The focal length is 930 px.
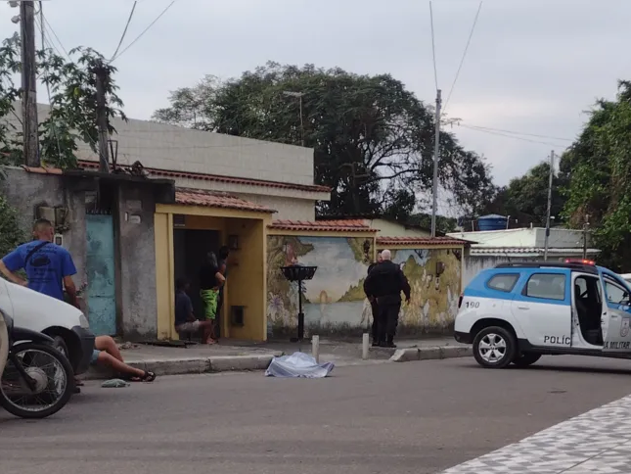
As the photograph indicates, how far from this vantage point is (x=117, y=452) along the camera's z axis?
21.3ft

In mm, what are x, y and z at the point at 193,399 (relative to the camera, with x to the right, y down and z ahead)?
(-1269, 1680, 9634)

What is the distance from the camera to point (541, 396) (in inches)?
414

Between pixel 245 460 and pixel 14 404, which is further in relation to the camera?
pixel 14 404

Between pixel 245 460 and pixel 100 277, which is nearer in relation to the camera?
pixel 245 460

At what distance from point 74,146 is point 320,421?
39.0ft

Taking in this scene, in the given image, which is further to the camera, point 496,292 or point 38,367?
point 496,292

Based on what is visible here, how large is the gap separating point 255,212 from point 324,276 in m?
3.20

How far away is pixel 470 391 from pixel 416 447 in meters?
4.09

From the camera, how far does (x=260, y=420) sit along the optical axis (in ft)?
26.8

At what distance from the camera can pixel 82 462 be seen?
6.13m

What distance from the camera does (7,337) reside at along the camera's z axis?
7780mm

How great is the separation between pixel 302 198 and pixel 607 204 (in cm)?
1877

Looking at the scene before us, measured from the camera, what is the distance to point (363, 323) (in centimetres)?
2237

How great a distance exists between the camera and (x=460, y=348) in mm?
18496

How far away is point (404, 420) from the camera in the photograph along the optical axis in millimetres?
8307

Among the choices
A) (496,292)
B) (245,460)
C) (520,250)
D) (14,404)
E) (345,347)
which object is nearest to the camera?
(245,460)

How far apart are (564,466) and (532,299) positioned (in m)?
8.68

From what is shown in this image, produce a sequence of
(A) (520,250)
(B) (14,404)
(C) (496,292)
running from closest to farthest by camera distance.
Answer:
(B) (14,404) → (C) (496,292) → (A) (520,250)

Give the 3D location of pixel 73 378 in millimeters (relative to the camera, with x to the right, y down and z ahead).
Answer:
(-2178, 1274, 8375)

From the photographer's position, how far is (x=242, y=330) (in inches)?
763

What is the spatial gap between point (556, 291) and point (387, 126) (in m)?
29.1

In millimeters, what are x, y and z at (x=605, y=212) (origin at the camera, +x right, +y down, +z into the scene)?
(12849, -1107, 41069)
